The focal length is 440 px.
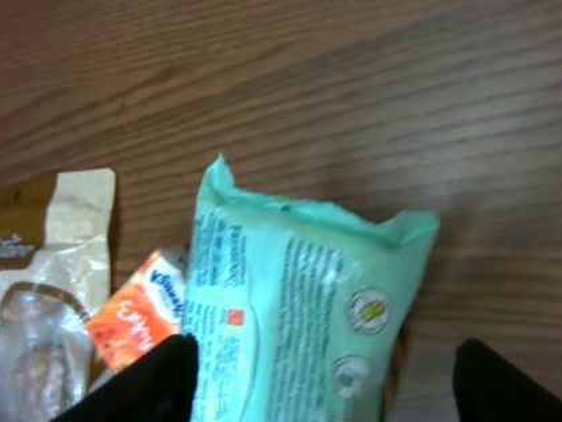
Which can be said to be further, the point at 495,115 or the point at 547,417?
the point at 495,115

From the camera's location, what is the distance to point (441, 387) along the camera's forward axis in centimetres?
21.6

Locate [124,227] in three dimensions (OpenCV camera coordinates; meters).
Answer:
(-0.098, 0.011, 0.292)

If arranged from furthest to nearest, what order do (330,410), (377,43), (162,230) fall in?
1. (162,230)
2. (377,43)
3. (330,410)

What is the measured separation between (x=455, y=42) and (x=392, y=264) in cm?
14.7

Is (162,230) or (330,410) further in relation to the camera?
(162,230)

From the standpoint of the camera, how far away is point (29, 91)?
0.325m

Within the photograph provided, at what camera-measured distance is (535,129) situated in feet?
0.645

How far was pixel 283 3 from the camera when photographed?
248 millimetres

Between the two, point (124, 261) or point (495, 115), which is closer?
point (495, 115)

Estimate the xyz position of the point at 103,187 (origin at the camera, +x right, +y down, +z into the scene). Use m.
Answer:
(-0.112, -0.015, 0.293)

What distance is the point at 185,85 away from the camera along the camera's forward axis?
0.898ft

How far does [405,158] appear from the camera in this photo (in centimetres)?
22.1

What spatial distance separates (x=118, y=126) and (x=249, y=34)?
0.347 ft

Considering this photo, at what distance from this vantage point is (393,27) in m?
0.223

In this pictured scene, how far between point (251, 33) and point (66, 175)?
0.156m

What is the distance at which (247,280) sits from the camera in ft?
0.446

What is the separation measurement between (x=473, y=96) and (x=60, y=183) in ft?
0.859

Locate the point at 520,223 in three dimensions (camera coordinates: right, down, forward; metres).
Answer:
(0.116, 0.006, 0.200)

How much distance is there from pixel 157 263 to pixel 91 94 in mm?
131

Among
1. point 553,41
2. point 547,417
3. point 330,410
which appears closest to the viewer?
point 547,417

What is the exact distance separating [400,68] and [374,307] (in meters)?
0.149

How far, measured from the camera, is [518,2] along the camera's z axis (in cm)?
19.8
